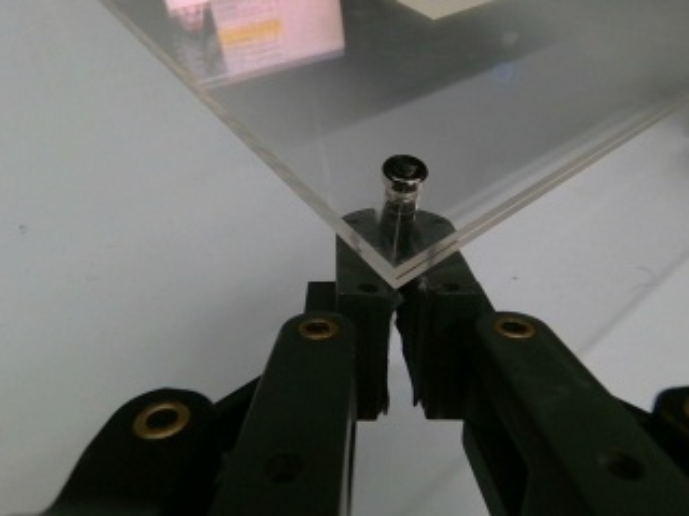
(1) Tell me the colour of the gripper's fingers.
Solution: The gripper's fingers are black.
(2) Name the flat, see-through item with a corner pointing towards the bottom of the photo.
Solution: a clear plastic or glass sheet
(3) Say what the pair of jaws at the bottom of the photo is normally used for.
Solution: gripping and holding objects
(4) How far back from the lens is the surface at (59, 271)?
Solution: about 142 millimeters
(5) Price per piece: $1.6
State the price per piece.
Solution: The price per piece is $1.6.
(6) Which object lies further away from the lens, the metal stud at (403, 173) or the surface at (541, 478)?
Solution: the metal stud at (403, 173)
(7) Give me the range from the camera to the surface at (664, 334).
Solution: about 166 millimeters
